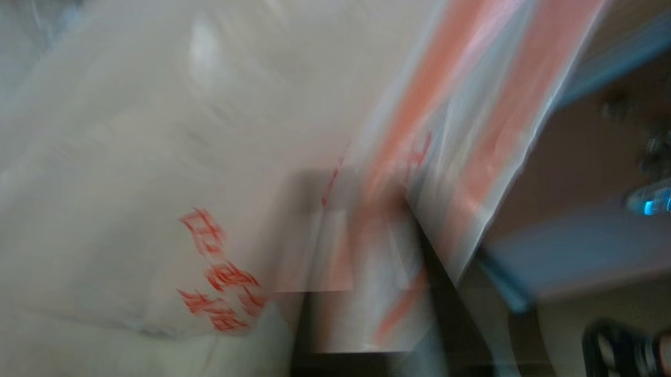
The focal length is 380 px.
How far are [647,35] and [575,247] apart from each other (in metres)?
0.757

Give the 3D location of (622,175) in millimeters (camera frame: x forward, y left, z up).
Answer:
(883, -673, 30)

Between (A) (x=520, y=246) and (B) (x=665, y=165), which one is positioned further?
(A) (x=520, y=246)

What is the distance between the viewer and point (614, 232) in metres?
0.978

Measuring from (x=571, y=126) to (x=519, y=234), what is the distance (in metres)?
0.387

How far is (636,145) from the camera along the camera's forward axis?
826mm

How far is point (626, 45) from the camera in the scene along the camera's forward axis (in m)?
0.490

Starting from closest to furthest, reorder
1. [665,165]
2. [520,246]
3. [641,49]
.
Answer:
1. [641,49]
2. [665,165]
3. [520,246]

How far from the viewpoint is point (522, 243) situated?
3.749ft

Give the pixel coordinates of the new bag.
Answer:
(220, 281)

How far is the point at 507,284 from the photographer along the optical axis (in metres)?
1.250

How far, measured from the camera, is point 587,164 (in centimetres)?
90.3

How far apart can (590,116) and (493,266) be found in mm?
591

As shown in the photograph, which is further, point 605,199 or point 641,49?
point 605,199

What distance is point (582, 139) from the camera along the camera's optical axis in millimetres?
870

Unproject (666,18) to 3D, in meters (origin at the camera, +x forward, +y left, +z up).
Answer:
(0.466, -0.404, 0.208)

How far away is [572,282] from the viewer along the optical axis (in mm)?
1141

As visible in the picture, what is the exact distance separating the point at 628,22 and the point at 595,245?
2.507ft
